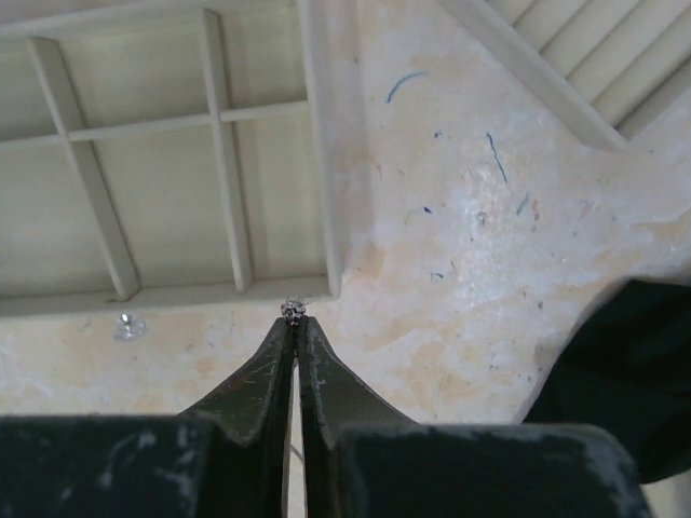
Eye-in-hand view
I'd like to know the distance between the spot at <254, 302> and the spot at <157, 458>.
(A) 124 mm (B) 80 mm (C) 193 mm

C

how far away is the spot at <37, 118> from the camera in this shot
(A) 929 mm (B) 352 mm (C) 572 mm (D) 217 mm

D

Looking at this photo, what's the depth of the spot at <157, 458>?
(A) 65 mm (B) 30 mm (C) 142 mm

B

How much distance separates the camera from the spot at <447, 258>?
(A) 236 mm (B) 162 mm

A

Compute the norm of the vector from the spot at <451, 393> to the spot at <330, 260>.
(A) 110 mm (B) 212 mm (C) 57 mm

A

